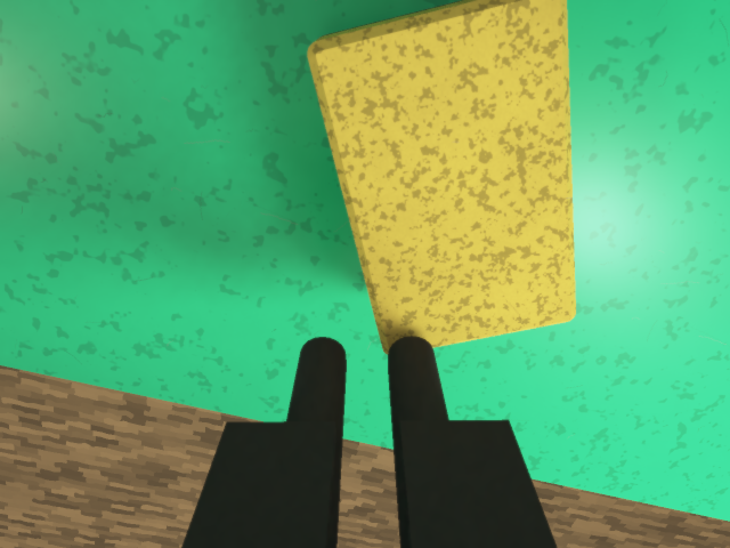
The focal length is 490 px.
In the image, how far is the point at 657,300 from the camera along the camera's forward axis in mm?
180

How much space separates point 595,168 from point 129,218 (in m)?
0.150

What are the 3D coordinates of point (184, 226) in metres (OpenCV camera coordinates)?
(-0.059, -0.016, 0.163)

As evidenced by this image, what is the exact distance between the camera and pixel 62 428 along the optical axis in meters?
1.311

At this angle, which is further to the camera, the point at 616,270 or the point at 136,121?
the point at 616,270

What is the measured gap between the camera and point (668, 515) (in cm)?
152.4

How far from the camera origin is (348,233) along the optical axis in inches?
6.49

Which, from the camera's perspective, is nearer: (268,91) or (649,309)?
(268,91)

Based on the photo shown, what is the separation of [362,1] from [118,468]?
1.557 metres

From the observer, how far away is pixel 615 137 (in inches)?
5.97

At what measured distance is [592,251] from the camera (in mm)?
170

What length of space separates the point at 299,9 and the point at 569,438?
0.632ft

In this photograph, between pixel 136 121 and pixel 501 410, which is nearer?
pixel 136 121

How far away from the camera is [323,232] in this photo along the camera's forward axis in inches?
6.48

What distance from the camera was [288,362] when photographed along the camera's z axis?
0.189 meters

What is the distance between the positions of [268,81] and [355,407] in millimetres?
126

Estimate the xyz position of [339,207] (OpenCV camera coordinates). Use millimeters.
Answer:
(-8, -22, 161)

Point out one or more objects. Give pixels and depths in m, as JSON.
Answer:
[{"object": "sponge", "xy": [456, 166], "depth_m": 0.118}]
